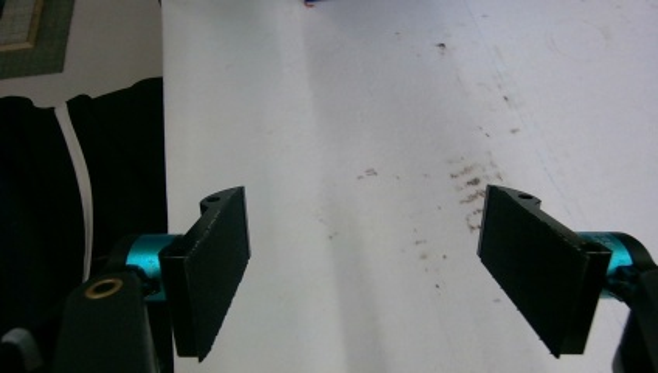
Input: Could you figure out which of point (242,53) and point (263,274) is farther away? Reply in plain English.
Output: Point (242,53) is further.
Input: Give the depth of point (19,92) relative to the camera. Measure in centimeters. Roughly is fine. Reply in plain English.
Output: Maybe 125 cm.
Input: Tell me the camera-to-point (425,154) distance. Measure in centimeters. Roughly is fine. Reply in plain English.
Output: About 27 cm.
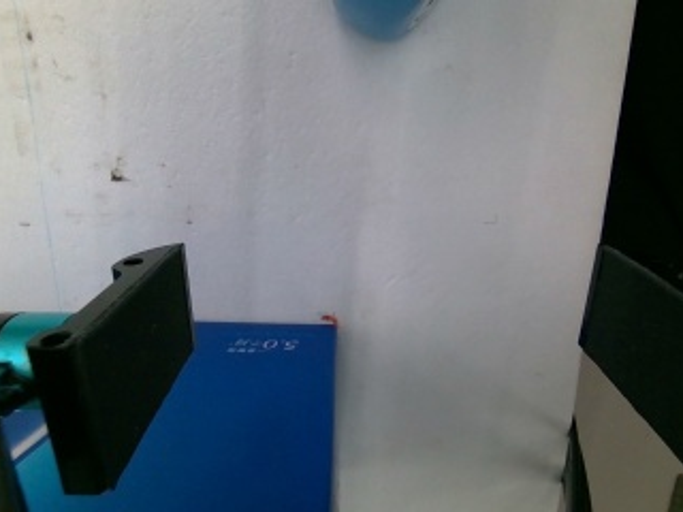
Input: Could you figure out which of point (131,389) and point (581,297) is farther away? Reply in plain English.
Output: Point (581,297) is further.
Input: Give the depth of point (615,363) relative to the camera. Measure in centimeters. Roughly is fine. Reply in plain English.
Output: Maybe 9 cm.
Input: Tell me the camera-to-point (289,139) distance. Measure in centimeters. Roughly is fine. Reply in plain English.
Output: About 23 cm.
